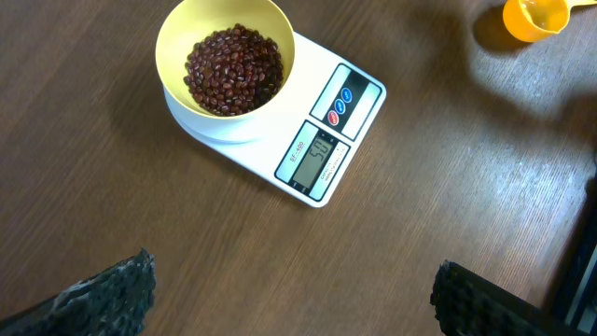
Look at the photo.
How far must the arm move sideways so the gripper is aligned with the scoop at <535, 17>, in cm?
It comes to 27.7 cm right.
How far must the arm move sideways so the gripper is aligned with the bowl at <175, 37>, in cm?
It comes to 11.1 cm left.
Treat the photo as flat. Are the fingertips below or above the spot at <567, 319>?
The fingertips appear above the spot at <567, 319> in the photo.
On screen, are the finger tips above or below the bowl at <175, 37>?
The finger tips appear below the bowl at <175, 37> in the image.
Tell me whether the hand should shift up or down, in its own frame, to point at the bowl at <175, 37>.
Shift up.
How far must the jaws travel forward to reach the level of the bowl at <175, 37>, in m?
0.226 m forward.
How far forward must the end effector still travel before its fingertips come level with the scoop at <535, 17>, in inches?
12.7 in along the approach axis.
